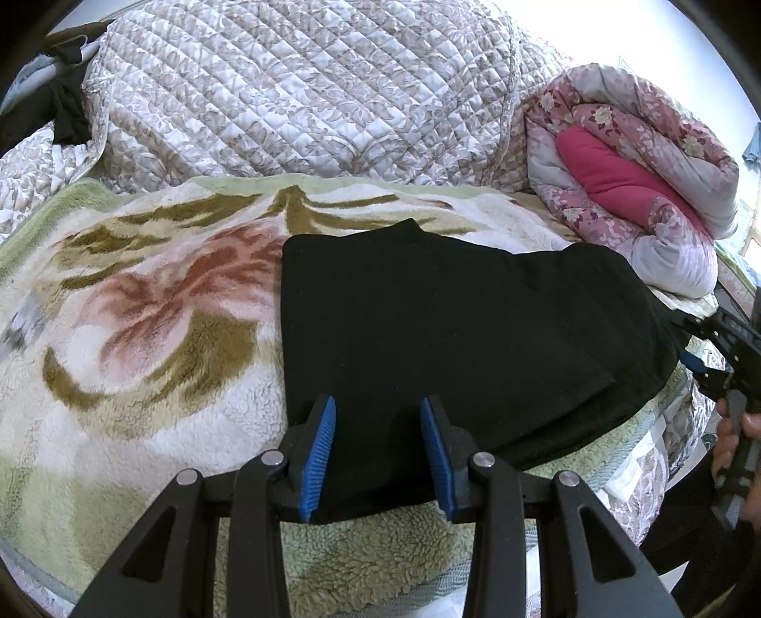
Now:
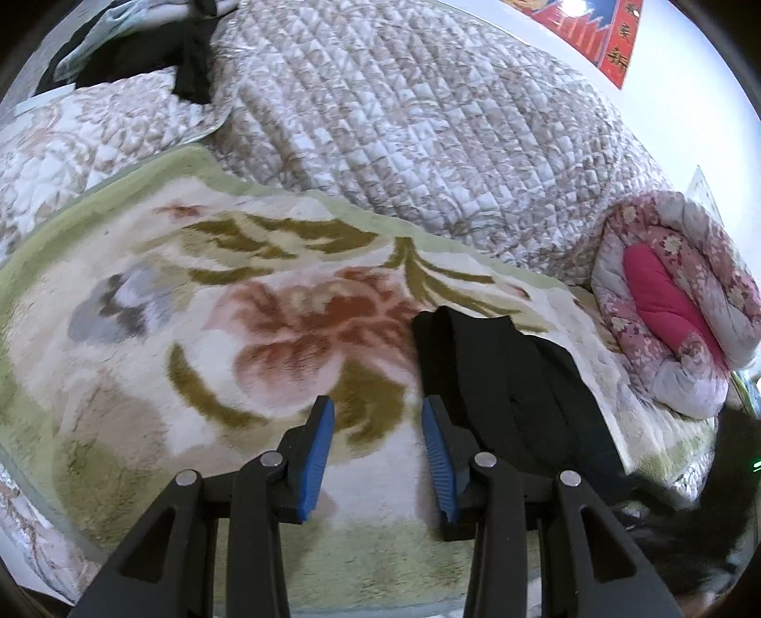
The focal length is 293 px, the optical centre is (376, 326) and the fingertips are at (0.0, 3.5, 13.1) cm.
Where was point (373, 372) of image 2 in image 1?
[216, 316]
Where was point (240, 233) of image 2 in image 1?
[112, 235]
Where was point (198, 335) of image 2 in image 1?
[67, 335]
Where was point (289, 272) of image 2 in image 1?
[160, 254]
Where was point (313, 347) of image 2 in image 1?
[169, 313]
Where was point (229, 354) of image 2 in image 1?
[96, 344]
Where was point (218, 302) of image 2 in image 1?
[86, 300]
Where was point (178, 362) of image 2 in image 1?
[49, 362]
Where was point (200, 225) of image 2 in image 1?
[75, 241]
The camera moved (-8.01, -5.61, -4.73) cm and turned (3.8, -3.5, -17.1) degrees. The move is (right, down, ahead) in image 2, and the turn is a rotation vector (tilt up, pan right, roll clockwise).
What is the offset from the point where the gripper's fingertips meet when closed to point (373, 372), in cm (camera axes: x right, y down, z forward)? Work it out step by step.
In image 1: (216, 316)
Lens distortion: too large to triangulate
Depth by eye ≈ 21.6 cm
Right of the camera = (x - centre x) * depth / focal length = (373 - 376) * 21.6 / 293 = -0.2 cm
Down from the camera = (y - centre y) * depth / focal length = (372 - 326) * 21.6 / 293 = 3.4 cm
Offset = (right, down, depth) - fingertips = (-0.2, 3.4, 21.6) - (0.0, 3.5, 13.1) = (-0.2, -0.1, 8.5) cm
Is that point where the fingertips would close? no
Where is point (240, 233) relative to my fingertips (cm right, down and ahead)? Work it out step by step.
In image 1: (112, 235)
Lens distortion: too large to triangulate
Depth by eye ≈ 26.0 cm
Right of the camera ≈ -13.6 cm
Down from the camera ≈ -9.3 cm
Offset = (right, down, depth) - fingertips = (-13.6, -9.3, 26.0) - (0.0, 3.5, 13.1) = (-13.6, -12.8, 12.9) cm
Is that point where the fingertips would close? no
